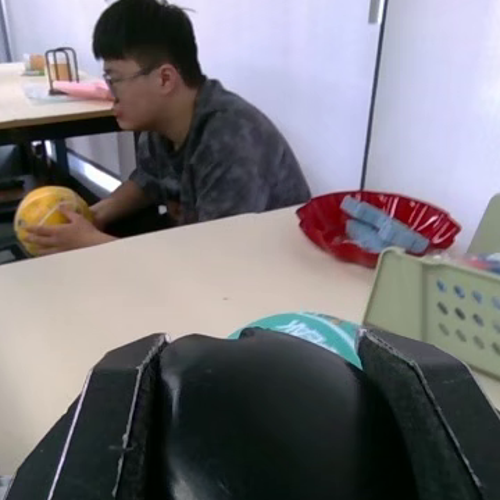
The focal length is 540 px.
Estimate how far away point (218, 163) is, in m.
1.143
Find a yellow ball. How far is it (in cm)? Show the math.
Location: (36, 209)
Edges: (16, 233), (77, 195)
Size in the image = √((77 - 16)² + (233 - 195)²) = 72 px
True size ≈ 17.4 cm
Distance = focal length · true size / size in the image = 540 · 17.4 / 72 = 130.5 cm
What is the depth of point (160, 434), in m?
0.075
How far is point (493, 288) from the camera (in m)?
0.512
